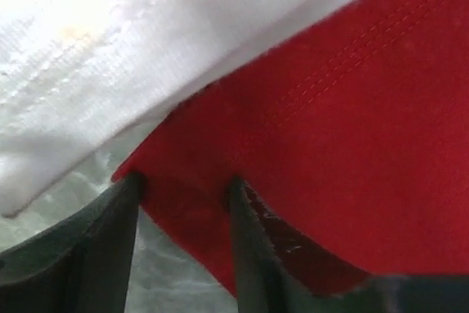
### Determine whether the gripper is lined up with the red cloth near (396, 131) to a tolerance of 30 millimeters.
No.

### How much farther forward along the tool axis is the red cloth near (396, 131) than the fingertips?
The red cloth near (396, 131) is 0.8 centimeters ahead.

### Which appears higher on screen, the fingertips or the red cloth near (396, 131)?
In the camera image, the red cloth near (396, 131) appears higher than the fingertips.

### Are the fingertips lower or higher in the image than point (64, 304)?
The fingertips are higher in the image.

